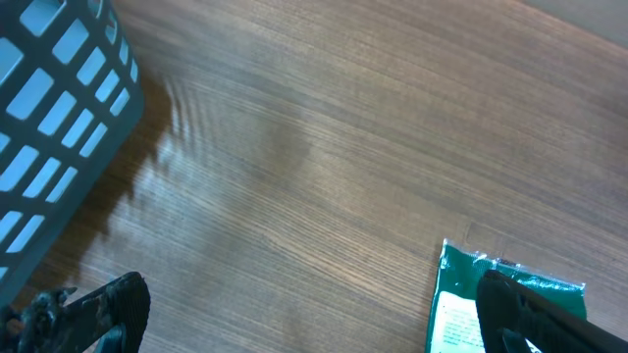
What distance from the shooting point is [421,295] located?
26.8 centimetres

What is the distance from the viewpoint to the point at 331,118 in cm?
30.5

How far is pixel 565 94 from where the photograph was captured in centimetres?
34.1

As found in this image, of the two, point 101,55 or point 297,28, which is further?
point 297,28

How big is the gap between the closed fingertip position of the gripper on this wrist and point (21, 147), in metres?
0.180

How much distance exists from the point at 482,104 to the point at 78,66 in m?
0.342

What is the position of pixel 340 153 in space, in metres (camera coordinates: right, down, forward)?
(0.024, -0.022, 0.296)

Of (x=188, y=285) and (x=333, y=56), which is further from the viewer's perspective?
(x=333, y=56)

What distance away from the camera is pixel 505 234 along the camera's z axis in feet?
0.952

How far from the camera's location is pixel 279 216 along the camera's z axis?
274 millimetres

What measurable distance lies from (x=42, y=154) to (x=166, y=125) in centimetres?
10.9

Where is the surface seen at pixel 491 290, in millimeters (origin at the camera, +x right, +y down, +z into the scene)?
(49, 31, 87)

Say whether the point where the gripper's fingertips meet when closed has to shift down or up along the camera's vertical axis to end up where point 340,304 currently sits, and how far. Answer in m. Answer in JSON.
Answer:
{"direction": "down", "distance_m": 0.070}

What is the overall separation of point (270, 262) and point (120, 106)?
16.7cm

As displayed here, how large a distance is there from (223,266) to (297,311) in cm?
7.0

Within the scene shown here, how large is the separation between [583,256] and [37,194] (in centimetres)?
43.8

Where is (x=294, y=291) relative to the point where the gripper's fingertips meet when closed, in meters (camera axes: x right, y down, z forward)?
(-0.015, 0.059, 0.163)

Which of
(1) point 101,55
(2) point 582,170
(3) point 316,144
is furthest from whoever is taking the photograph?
(2) point 582,170

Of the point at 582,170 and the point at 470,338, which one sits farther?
the point at 582,170

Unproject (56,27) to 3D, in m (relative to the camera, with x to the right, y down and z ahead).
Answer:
(-0.131, -0.076, 0.160)

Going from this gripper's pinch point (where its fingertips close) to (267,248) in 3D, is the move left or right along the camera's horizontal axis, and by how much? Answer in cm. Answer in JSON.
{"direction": "left", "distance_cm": 3.8}

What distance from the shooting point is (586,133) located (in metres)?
0.329

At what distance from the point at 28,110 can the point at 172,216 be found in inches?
4.93

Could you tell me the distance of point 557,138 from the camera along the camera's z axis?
324mm

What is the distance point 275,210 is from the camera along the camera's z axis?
0.275m

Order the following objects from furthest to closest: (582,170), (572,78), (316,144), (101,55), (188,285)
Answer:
(572,78) → (582,170) → (316,144) → (188,285) → (101,55)

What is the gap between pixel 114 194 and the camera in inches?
10.43
